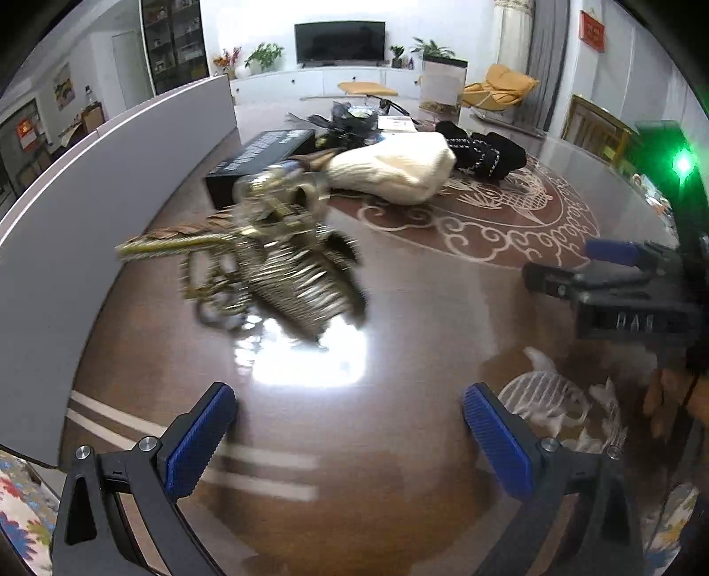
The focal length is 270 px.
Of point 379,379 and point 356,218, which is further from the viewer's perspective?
point 356,218

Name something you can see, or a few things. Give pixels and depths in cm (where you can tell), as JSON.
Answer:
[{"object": "sparkly rhinestone bow hair clip", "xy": [306, 284], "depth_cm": 11.4}, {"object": "grey panel", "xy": [89, 213]}, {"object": "black box", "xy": [262, 155], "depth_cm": 17.7}]

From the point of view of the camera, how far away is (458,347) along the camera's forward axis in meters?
0.125

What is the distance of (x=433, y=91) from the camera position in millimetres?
355

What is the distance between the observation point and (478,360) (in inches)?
4.73

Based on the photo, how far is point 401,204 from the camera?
0.627 ft

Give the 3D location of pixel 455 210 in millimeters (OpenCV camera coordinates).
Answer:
(84, -75, 190)

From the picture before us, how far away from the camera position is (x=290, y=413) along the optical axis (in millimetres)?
108

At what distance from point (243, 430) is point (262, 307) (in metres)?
0.064

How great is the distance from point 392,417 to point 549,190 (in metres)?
0.308

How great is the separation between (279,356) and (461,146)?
23.2cm

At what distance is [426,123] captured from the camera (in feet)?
1.084

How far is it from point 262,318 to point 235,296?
0.019 m

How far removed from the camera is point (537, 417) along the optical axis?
0.331 ft

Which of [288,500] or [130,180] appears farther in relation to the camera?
[130,180]

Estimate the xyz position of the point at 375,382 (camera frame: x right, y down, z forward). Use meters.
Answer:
(0.012, 0.033, 0.116)

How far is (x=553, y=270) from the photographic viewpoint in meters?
0.121

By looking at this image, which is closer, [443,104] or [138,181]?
[138,181]
